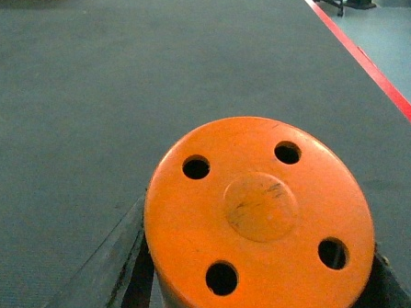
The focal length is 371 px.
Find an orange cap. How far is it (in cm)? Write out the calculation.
Pixel: (258, 222)
Edge pixels: (144, 223), (372, 223)
Size in pixels = 372 - 144 = 228 px
True size ≈ 4.5 cm
Distance from the camera = focal length × true size / size in pixels = 371 × 4.5 / 228 = 7.3 cm
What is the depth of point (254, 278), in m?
0.065
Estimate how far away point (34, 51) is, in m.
0.764
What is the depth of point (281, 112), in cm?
56.3
